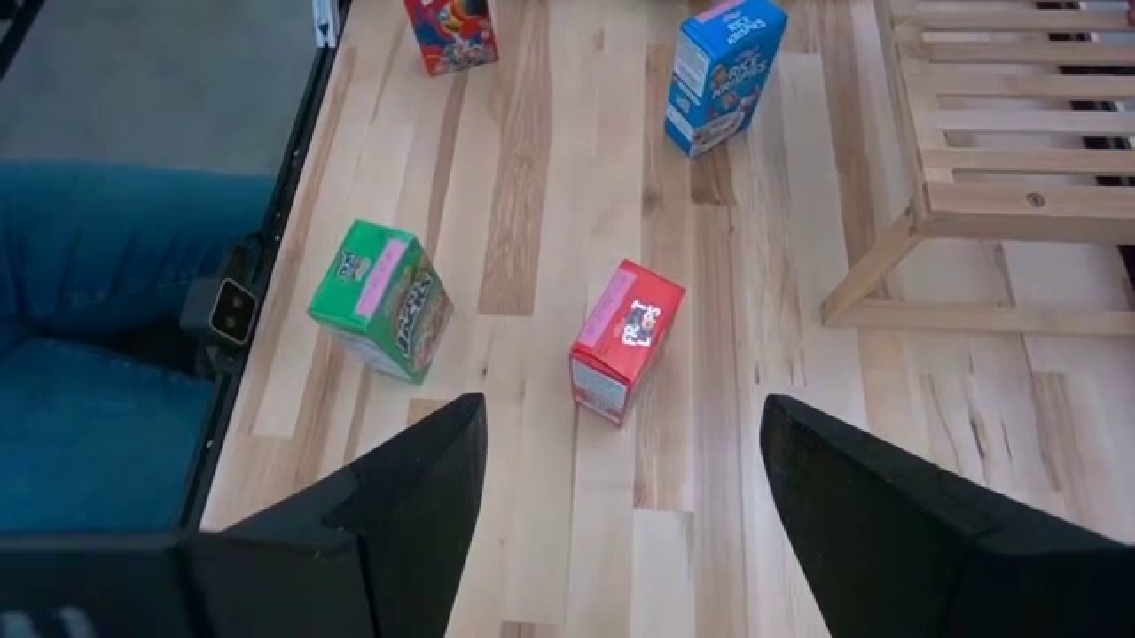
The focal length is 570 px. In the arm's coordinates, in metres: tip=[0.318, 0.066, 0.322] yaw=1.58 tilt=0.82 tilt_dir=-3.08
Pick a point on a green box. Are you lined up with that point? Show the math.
Green box: pixel (380, 302)
Going straight down, the gripper lands at: (614, 554)
Offset right in the picture ≈ -0.143 m
Offset up in the picture ≈ 0.137 m
Picture right, in the arm's axes = (cos(yaw), sin(yaw)) = (cos(1.58), sin(1.58)) = (-0.009, 1.000)
Picture up, in the arm's axes = (-sin(yaw), cos(yaw)) = (-1.000, -0.009)
Move = offset right × picture right + offset up × picture up = -0.143 × (-0.009, 1.000) + 0.137 × (-1.000, -0.009) = (-0.136, -0.144) m
New position = tip + move = (0.318, 0.066) + (-0.136, -0.144) = (0.182, -0.078) m
Length of the move = √((-0.136)² + (-0.144)²) = 0.198 m
Lined up (within 0.02 m)? 0.198 ≥ 0.02, so no
